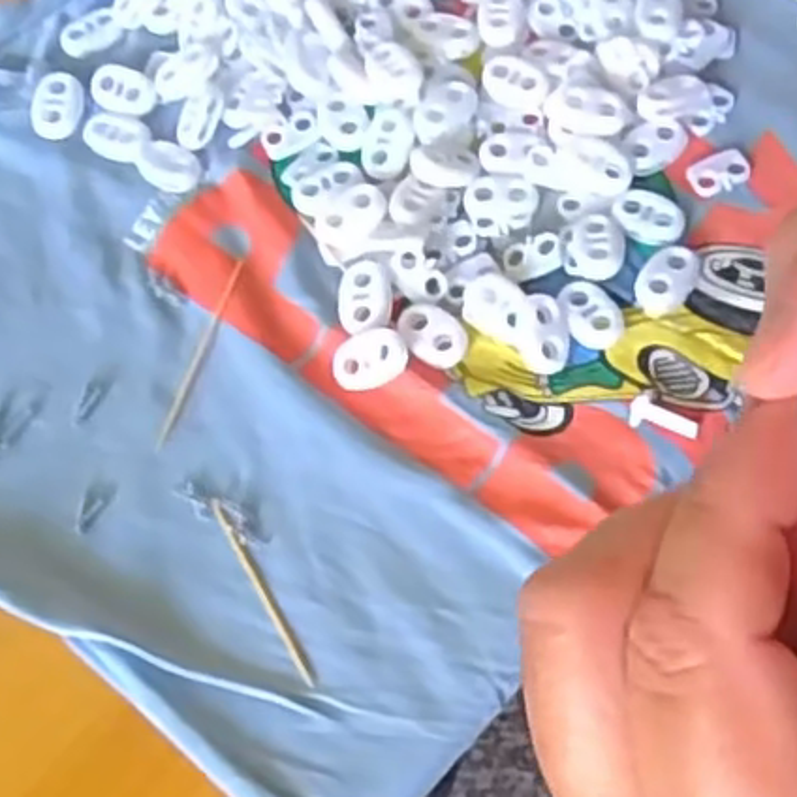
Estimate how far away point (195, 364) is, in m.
0.329
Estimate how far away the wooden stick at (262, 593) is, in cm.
29.9
